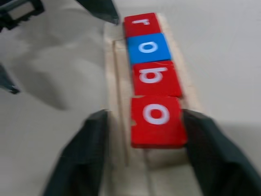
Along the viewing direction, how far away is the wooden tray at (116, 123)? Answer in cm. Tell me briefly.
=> Around 10.3 cm.
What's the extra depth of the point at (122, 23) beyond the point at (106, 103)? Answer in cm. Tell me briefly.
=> By about 4.1 cm.
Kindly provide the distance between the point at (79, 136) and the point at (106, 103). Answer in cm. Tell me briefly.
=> Looks like 4.6 cm.
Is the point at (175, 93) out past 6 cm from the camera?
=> Yes
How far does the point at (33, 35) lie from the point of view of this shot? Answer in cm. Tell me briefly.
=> Maybe 16.9 cm.
